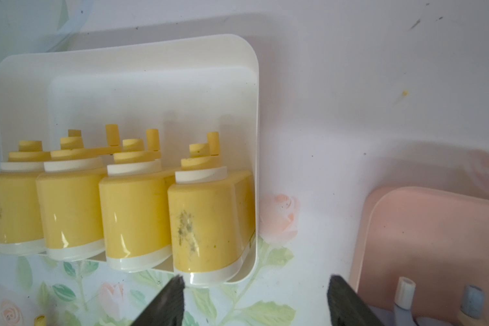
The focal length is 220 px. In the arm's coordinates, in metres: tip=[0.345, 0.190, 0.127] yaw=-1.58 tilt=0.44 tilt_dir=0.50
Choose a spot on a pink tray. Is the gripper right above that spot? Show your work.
Pink tray: pixel (446, 239)
Where the gripper would land: (284, 206)
Error right in the picture ≈ 0.133 m
Error up in the picture ≈ -0.016 m
Picture right, in the arm's axes = (cos(yaw), sin(yaw)) = (cos(-1.58), sin(-1.58)) = (-0.009, -1.000)
Picture up, in the arm's axes = (-sin(yaw), cos(yaw)) = (1.000, -0.009)
Move = error right × picture right + error up × picture up = 0.133 × (-0.009, -1.000) + (-0.016) × (1.000, -0.009) = (-0.017, -0.133) m
Goal = tip + move = (0.345, 0.190) + (-0.017, -0.133) = (0.328, 0.057) m
Distance to move = √((-0.017)² + (-0.133)²) = 0.134 m
Lined up (within 0.02 m)? 0.134 ≥ 0.02, so no
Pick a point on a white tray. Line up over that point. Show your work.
White tray: pixel (182, 86)
Where the gripper would land: (284, 206)
Error right in the picture ≈ -0.105 m
Error up in the picture ≈ 0.109 m
Picture right, in the arm's axes = (cos(yaw), sin(yaw)) = (cos(-1.58), sin(-1.58)) = (-0.009, -1.000)
Picture up, in the arm's axes = (-sin(yaw), cos(yaw)) = (1.000, -0.009)
Move = error right × picture right + error up × picture up = -0.105 × (-0.009, -1.000) + 0.109 × (1.000, -0.009) = (0.110, 0.104) m
Goal = tip + move = (0.345, 0.190) + (0.110, 0.104) = (0.455, 0.294) m
Distance to move = √(0.110² + 0.104²) = 0.151 m
Lined up before the move (within 0.02 m)? 0.151 ≥ 0.02, so no
